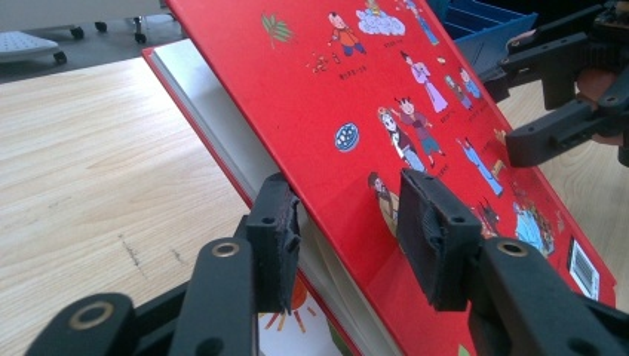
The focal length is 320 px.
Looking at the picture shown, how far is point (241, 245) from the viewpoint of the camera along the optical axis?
66 millimetres

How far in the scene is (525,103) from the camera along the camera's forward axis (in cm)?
45.5

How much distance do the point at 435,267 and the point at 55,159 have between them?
300 mm

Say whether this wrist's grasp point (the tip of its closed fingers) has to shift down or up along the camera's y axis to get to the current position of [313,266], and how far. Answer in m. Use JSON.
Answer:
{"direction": "down", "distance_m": 0.020}

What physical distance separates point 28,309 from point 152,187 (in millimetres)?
102

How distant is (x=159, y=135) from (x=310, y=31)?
219 millimetres

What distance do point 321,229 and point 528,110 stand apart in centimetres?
46.5

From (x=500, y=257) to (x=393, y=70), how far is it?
0.400 ft

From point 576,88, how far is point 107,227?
341 mm

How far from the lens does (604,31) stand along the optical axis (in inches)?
7.76

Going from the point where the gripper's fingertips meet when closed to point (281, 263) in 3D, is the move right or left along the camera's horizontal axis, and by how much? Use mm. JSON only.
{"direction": "left", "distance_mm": 17}

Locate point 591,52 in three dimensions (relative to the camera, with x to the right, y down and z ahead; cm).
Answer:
(17.4, -7.9, 20.2)

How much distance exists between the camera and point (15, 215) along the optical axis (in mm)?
212

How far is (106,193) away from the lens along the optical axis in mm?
236

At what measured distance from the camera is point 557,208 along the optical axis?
0.216 meters

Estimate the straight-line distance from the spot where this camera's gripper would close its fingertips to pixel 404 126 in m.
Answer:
0.051

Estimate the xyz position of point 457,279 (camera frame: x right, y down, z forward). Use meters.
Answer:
(0.032, 0.023, 0.072)

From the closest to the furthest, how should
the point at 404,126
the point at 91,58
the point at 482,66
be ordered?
the point at 404,126 → the point at 482,66 → the point at 91,58

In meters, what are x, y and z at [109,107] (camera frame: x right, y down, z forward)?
(-0.206, -0.071, 0.320)

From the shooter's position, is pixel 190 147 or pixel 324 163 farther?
pixel 190 147

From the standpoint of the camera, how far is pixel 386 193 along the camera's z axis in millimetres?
111

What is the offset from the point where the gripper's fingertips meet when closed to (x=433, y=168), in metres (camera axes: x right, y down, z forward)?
(0.044, -0.012, 0.031)

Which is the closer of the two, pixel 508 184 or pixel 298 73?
pixel 298 73

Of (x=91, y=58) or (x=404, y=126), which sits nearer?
(x=404, y=126)

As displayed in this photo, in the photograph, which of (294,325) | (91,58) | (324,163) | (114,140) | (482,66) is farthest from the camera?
(91,58)

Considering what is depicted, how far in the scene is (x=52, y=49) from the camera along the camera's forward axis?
1526 millimetres

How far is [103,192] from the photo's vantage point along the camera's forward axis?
23.6 centimetres
